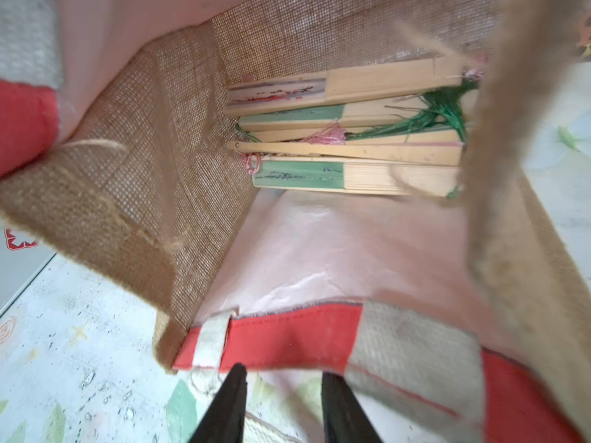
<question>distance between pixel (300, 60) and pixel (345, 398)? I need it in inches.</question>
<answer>About 8.1 in.</answer>
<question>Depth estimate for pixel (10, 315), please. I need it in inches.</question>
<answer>About 12.1 in.</answer>
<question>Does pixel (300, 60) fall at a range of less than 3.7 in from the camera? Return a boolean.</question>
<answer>False</answer>
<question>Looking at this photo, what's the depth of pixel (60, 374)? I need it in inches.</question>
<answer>About 9.7 in.</answer>
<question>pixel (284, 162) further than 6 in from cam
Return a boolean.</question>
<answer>True</answer>
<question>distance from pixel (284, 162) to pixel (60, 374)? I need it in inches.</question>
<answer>About 12.4 in.</answer>
